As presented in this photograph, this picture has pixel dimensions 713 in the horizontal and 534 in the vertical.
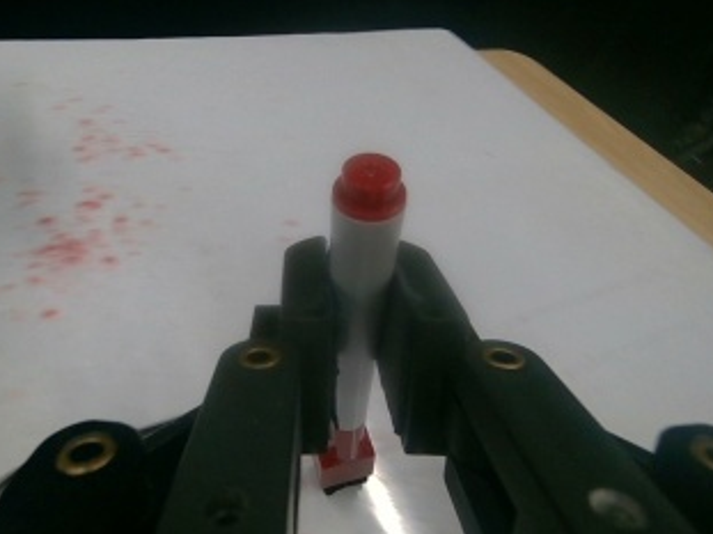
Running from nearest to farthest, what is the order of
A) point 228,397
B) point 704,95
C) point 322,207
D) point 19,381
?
point 228,397 → point 19,381 → point 322,207 → point 704,95

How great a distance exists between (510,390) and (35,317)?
173mm

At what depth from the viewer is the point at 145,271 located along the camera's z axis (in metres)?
0.197

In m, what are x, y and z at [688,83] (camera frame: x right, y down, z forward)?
(0.940, -0.522, 1.500)

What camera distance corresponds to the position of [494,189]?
11.58 inches

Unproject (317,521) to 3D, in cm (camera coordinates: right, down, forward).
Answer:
(-1.2, 7.4, 14.4)

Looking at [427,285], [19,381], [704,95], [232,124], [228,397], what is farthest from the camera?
[704,95]

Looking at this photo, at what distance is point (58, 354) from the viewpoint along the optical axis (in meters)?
0.165

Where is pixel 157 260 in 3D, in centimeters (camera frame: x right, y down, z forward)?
(-8.4, -0.3, 20.3)

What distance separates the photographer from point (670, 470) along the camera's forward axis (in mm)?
60

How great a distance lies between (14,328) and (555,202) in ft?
0.908

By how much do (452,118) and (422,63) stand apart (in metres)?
0.074

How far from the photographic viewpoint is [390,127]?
0.314 m

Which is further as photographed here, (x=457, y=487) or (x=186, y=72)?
(x=186, y=72)

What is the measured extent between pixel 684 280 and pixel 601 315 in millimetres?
67

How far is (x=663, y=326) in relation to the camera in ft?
0.811

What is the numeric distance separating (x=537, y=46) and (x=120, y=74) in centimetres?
120.5

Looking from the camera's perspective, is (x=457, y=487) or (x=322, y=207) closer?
(x=457, y=487)

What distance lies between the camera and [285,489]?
0.167ft

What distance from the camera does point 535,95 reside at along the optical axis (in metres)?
0.427

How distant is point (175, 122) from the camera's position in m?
0.269

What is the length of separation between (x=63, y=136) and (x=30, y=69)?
71mm

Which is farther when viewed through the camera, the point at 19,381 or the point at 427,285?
the point at 19,381
